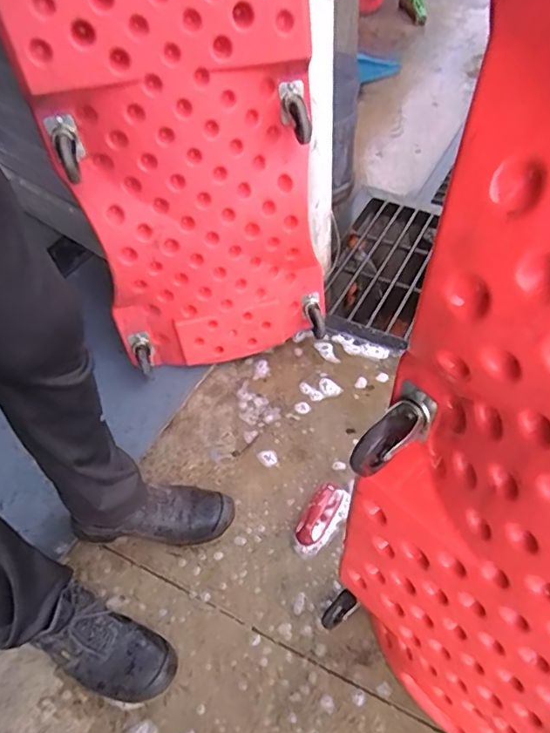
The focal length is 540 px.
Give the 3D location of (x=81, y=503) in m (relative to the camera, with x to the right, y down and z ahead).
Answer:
(-0.310, 0.229, 0.905)

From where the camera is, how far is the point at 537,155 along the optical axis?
318 mm

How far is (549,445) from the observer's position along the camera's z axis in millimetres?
380

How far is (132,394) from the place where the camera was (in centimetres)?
126.2

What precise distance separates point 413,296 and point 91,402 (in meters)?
1.048

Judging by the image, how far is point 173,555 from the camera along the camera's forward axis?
100.4 centimetres

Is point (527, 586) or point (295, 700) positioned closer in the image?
point (527, 586)

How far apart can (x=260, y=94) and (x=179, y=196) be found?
0.744ft

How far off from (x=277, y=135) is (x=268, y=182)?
8.3 centimetres

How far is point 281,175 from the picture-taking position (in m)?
1.113

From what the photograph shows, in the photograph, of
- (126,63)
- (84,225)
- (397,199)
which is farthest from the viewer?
(397,199)

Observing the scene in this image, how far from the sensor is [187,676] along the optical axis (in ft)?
2.826

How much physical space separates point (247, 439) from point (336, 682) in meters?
0.521

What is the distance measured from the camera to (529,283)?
0.335 m

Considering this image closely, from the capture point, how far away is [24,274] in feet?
2.003

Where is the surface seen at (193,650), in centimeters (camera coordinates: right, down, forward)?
(-13.5, 48.3, 88.8)

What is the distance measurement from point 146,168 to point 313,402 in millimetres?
561

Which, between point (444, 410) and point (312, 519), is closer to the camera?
point (444, 410)

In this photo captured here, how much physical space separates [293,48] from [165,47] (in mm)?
212

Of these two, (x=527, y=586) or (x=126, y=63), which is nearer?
(x=527, y=586)

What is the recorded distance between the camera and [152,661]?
834 millimetres

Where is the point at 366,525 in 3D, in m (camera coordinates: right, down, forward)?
(0.114, 0.198, 0.643)

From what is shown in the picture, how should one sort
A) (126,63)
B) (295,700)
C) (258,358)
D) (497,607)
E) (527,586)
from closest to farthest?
1. (527,586)
2. (497,607)
3. (295,700)
4. (126,63)
5. (258,358)
